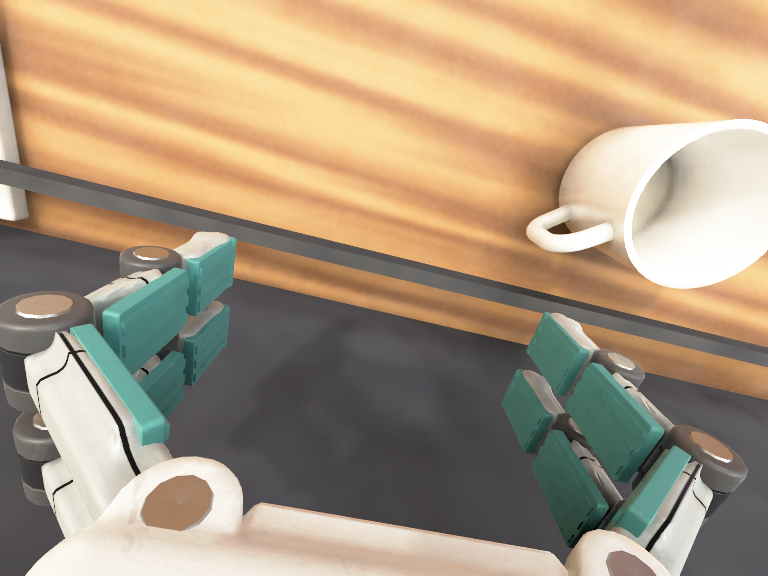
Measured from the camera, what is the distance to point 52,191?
0.735 ft

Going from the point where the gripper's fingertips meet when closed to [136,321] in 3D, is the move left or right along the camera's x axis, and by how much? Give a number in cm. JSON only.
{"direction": "left", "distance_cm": 5.5}

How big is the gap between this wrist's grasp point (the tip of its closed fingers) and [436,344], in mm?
153

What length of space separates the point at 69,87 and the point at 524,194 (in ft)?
1.095

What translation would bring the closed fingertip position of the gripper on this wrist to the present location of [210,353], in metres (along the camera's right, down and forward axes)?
(-0.063, 0.008, -0.013)

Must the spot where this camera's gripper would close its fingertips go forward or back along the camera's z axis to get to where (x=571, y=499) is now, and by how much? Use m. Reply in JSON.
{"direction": "back", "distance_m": 0.040}

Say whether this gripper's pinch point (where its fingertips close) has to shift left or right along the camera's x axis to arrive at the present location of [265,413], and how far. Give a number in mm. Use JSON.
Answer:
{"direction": "left", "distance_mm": 59}

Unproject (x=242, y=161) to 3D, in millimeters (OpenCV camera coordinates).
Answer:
(-105, -94, 272)

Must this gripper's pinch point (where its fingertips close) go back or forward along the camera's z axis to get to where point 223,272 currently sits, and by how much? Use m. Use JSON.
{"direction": "back", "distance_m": 0.021}

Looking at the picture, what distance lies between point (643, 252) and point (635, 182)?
88 millimetres

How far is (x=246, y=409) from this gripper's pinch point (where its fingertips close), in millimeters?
88

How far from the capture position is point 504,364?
0.952ft

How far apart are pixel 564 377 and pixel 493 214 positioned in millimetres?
187

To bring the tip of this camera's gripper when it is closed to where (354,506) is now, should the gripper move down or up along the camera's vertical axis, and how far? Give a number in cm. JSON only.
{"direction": "down", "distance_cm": 7.4}

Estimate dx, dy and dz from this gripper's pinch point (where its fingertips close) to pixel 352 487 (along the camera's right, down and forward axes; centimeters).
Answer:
(-1.3, 7.0, 1.0)

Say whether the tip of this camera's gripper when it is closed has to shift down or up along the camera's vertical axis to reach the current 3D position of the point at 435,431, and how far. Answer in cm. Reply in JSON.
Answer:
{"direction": "down", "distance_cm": 6.3}

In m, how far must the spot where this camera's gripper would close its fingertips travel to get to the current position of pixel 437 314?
0.180

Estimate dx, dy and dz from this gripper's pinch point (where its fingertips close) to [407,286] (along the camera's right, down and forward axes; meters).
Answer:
(0.021, -0.018, 0.163)

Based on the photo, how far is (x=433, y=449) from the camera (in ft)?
0.623

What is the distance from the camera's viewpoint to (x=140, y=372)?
0.330 ft
